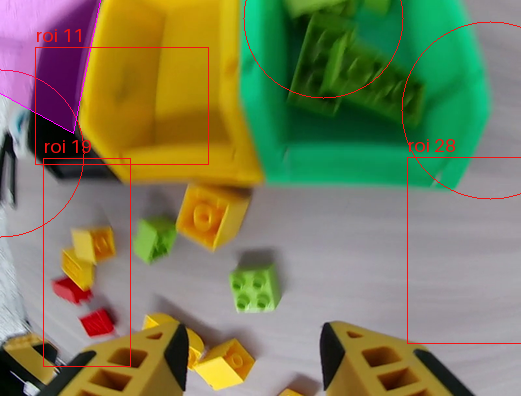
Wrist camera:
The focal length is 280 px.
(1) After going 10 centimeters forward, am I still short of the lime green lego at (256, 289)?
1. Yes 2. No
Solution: 2
